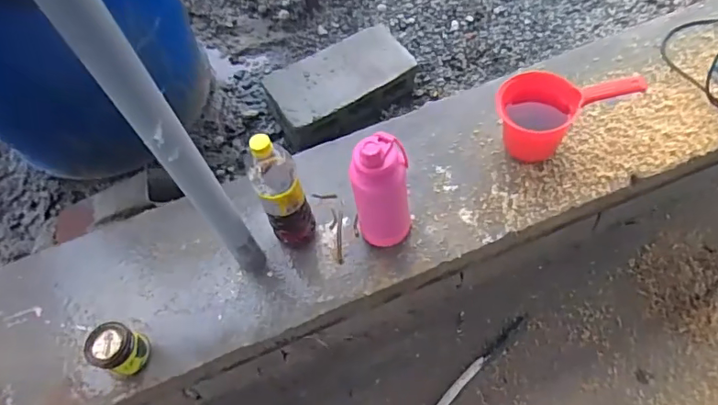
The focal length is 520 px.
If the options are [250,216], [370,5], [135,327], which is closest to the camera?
[135,327]

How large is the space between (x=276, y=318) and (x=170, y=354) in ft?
0.67

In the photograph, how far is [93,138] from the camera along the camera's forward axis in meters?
1.35

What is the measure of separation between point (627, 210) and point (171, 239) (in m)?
1.21

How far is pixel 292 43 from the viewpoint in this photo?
63.58 inches

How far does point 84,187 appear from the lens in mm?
1457

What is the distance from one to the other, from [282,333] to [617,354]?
0.88 meters

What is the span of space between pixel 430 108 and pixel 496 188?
0.23 m

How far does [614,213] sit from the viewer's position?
1445mm

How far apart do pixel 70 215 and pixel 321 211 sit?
792 millimetres

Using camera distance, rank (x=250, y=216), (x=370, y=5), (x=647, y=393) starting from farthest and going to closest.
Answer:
(x=370, y=5) → (x=647, y=393) → (x=250, y=216)

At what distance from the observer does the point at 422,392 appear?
1282 millimetres

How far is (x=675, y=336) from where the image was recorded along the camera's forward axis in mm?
1269

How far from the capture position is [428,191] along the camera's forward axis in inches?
40.22

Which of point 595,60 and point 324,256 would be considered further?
point 595,60

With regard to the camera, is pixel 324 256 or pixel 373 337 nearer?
pixel 324 256

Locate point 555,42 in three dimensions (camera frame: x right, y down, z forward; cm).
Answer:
(62.4, -50.3, 161.9)

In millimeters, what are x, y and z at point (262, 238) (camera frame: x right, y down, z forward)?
(-183, 71, 1017)

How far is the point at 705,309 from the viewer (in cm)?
128.5

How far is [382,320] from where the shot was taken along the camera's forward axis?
4.434 ft

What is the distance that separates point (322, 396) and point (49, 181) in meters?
0.93

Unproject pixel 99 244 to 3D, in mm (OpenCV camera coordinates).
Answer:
(-482, 81, 1006)

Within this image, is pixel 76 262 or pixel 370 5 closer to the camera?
pixel 76 262
